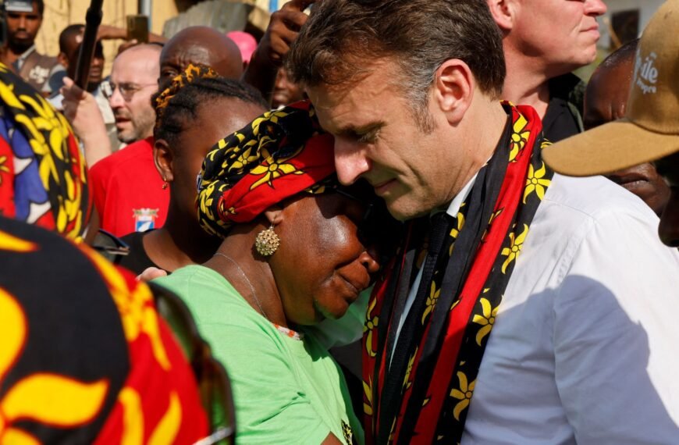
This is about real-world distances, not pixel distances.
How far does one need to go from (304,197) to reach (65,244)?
1.68 metres

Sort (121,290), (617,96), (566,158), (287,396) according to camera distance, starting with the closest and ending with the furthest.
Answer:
(121,290) → (566,158) → (287,396) → (617,96)

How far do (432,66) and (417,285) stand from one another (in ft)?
2.06

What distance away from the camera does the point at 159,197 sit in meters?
4.37

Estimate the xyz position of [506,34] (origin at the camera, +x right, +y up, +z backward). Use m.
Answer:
(0.64, 0.72, -3.37)

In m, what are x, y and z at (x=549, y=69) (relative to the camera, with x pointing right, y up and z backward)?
(0.82, 0.59, -3.42)

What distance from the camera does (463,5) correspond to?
2252 mm

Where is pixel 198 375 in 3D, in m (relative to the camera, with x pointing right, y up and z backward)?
(-0.17, -0.19, -1.08)

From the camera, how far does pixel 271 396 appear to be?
2.21 metres

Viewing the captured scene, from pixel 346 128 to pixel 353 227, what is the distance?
38 cm

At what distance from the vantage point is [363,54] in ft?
7.43

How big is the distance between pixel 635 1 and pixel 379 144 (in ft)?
44.6

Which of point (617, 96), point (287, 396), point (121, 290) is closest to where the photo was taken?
point (121, 290)

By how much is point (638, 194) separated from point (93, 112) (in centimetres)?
349

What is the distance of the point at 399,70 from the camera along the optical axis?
7.42 feet

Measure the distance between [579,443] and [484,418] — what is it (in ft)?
0.82

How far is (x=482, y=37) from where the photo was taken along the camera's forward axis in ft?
7.54

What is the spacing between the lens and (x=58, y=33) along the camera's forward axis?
359 inches

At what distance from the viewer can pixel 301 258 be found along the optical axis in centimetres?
259

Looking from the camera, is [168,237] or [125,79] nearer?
[168,237]

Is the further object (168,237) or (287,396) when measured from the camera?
(168,237)

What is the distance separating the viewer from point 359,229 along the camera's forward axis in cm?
261

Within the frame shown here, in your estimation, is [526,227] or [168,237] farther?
[168,237]
